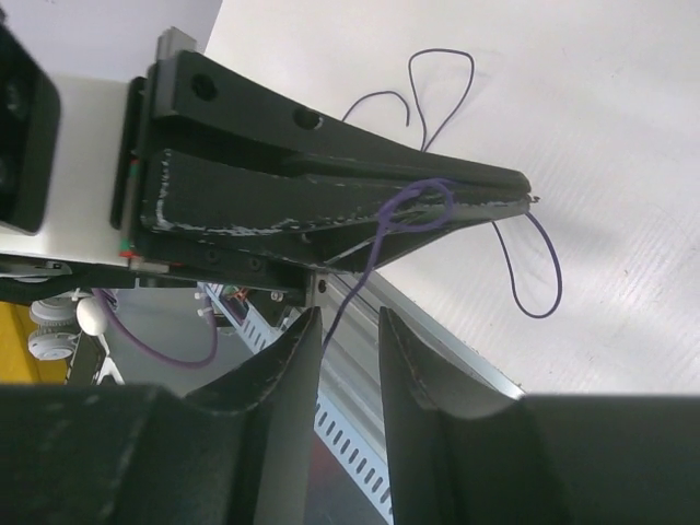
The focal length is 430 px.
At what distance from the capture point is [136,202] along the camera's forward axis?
121 mm

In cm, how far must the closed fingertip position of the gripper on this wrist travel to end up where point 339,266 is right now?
3.4

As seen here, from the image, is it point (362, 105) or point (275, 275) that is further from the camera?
point (362, 105)

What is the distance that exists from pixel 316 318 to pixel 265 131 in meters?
0.06

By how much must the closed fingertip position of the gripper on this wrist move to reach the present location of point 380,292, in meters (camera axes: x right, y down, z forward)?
(0.026, 0.004, 0.225)

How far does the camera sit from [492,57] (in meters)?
0.32

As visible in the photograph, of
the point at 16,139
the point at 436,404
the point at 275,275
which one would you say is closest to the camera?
the point at 436,404

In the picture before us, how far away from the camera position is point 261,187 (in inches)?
5.03

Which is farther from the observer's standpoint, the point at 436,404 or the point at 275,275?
the point at 275,275

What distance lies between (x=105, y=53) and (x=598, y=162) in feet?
1.98

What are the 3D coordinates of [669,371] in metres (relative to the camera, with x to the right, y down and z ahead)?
(0.185, 0.060, 0.245)

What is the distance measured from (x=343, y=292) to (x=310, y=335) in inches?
11.29

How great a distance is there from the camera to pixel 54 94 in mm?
112

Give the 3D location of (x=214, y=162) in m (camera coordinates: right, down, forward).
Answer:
(-0.039, -0.030, 0.120)

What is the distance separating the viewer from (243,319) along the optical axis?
1.613 feet

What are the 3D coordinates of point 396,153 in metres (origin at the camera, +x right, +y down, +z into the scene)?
(0.015, -0.038, 0.141)

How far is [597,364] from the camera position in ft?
0.88

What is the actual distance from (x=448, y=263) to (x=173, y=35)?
0.25m

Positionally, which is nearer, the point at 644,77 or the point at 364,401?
the point at 644,77

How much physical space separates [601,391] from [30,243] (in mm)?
300

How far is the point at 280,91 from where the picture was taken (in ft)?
1.56

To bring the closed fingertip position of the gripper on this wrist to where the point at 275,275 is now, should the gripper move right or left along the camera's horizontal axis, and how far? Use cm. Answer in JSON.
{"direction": "left", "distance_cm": 2.9}

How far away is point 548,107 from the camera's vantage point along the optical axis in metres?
0.29

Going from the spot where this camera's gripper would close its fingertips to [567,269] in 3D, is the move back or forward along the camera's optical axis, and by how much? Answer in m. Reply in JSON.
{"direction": "forward", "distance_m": 0.133}

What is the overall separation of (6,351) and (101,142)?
233.2cm

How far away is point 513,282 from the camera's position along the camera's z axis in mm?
304

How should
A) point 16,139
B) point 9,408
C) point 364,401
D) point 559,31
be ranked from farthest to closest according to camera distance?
point 364,401, point 559,31, point 16,139, point 9,408
